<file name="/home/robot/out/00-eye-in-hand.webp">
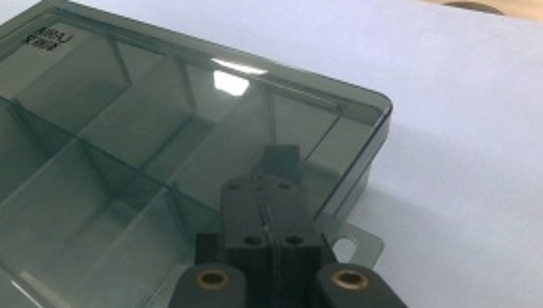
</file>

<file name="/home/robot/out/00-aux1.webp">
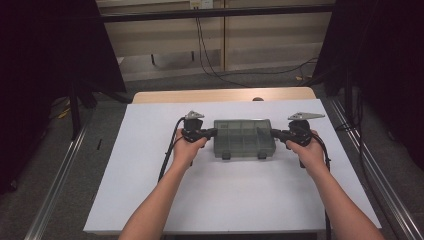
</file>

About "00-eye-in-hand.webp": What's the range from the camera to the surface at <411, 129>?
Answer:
As far as I can tell, the surface at <411, 129> is 20.7 centimeters from the camera.
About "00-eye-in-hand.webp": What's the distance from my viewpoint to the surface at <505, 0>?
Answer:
The camera sees the surface at <505, 0> at a depth of 30.7 centimeters.
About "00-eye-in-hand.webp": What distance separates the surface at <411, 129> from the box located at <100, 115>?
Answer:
Straight-line distance, the surface at <411, 129> to the box located at <100, 115>: 14.0 centimeters.
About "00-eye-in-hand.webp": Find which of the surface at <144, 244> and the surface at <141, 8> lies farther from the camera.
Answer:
Looking at the surface at <144, 244> and the surface at <141, 8>, the one further back is the surface at <141, 8>.
